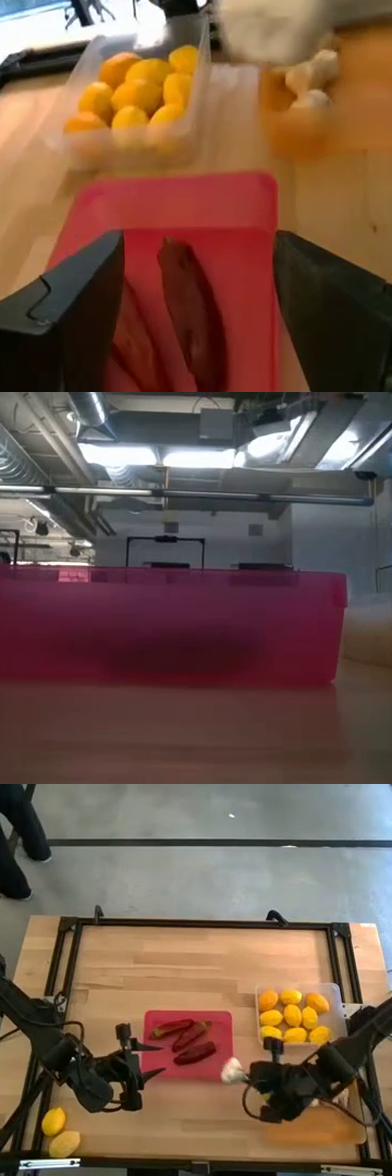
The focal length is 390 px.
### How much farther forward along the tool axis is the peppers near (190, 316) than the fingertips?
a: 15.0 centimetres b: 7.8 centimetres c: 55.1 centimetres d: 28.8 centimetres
a

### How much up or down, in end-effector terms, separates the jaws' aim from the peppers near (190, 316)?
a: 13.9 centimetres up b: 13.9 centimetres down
b

